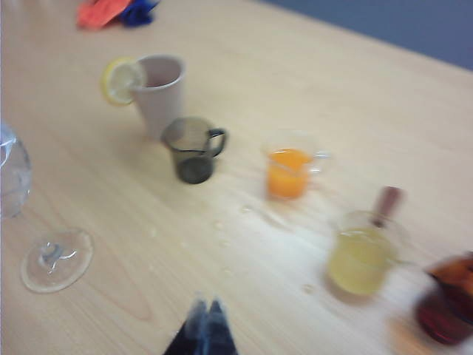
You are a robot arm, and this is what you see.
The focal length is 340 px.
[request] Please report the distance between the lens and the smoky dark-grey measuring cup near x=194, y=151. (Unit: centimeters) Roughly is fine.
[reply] 37 cm
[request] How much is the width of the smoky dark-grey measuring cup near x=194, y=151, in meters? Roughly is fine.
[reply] 0.07 m
